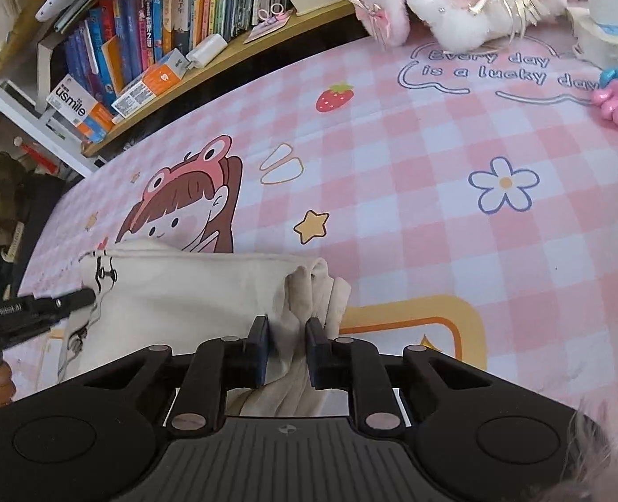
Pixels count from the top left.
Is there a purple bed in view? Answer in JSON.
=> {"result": false}
How far does the camera sit from the pink checked table cover located at (x=429, y=217)? (Unit: meters) Answer in JSON.
=> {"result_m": 0.181}
Going by depth from the camera, is pixel (x=386, y=346) the nearer one relative to pixel (x=156, y=102)? Answer in JSON.
=> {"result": true}
Could you estimate how far pixel (x=490, y=114) is from the camera? (Unit: meters) Answer in JSON.
=> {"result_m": 0.191}
